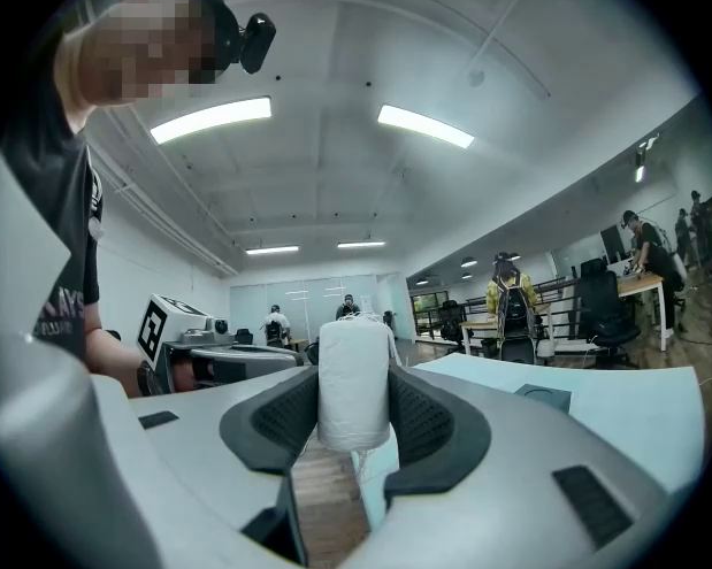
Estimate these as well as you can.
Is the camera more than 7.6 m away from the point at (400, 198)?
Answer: No
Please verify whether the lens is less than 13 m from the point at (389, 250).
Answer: Yes
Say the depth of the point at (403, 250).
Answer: About 5.80 m
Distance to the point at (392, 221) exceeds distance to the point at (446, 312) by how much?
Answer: About 1.49 m
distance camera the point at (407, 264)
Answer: About 5.72 m
